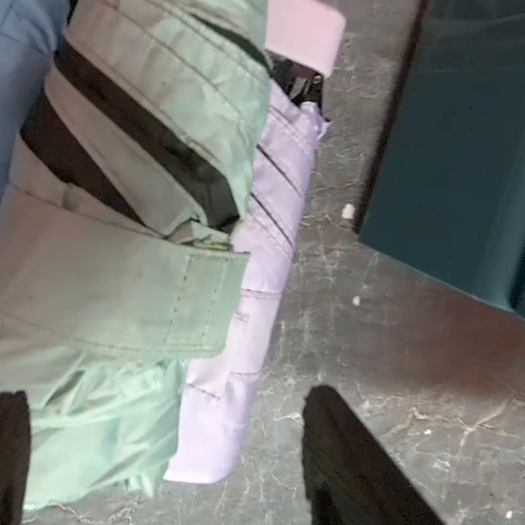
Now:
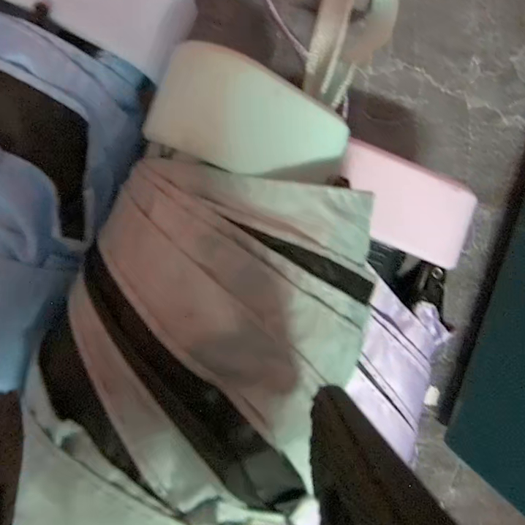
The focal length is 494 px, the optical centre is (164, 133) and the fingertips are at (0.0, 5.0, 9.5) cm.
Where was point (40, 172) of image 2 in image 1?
out of view
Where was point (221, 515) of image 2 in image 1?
[194, 232]
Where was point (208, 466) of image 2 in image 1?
[186, 192]
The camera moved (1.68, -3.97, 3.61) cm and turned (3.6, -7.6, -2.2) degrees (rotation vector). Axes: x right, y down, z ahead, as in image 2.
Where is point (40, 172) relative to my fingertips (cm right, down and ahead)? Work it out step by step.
Match in image 1: out of view, so can't triangulate
Depth ≈ 10.7 cm
Right of the camera = (x − centre x) × depth / focal length = (40 − 164) × 10.7 / 494 = -2.7 cm
Down from the camera = (y − centre y) × depth / focal length = (172 − 133) × 10.7 / 494 = 0.8 cm
Offset = (right, down, depth) − fingertips = (-2.7, 0.8, 10.7) − (0.0, 5.0, 9.5) = (-2.7, -4.2, 1.2) cm
Would the fingertips close on that exact spot? no
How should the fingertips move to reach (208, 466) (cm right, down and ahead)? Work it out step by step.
Match in image 1: (186, 192)
Lens distortion: small
Corrected for the turn = (186, 192) rotated by (-3.6, 7.6, 2.2) degrees = (250, 227)
Disparity in y = 227 − 466 = -239 px
Pixels from centre = 227 − 133 = 94 px
Depth = (focal length × move down − pixels from centre × move ahead) / disparity = (494 × (-3.97) − 94 × 3.61) / (-239) = (-1961.18 − 339.34) / (-239) = -2300.52 / (-239) = 9.6 cm
Right of the camera ≈ 0.9 cm
Down from the camera ≈ 6.1 cm
Offset = (right, down, depth) − fingertips = (0.9, 6.1, 9.6) − (0.0, 5.0, 9.5) = (0.9, 1.1, 0.1) cm
Would the fingertips close on that exact spot? yes
